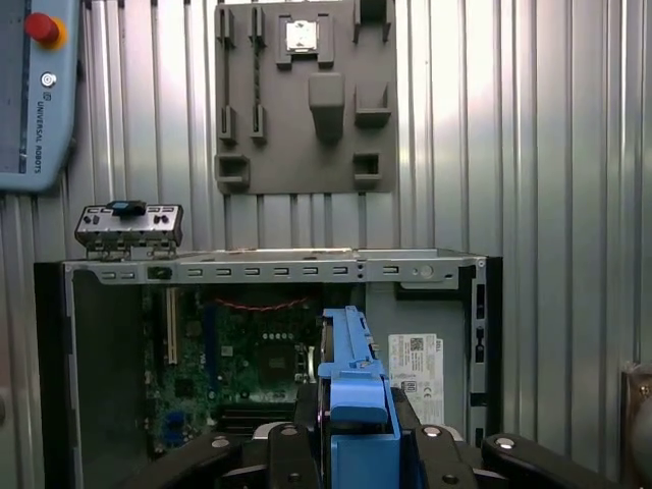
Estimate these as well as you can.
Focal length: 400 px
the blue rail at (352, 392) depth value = 12.4 cm
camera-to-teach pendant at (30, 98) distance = 44.2 cm
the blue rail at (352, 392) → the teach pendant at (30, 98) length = 51.0 cm
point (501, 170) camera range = 46.5 cm
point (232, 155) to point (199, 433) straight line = 32.2 cm
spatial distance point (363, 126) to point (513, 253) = 22.8 cm
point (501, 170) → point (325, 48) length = 24.4 cm
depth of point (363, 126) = 46.0 cm
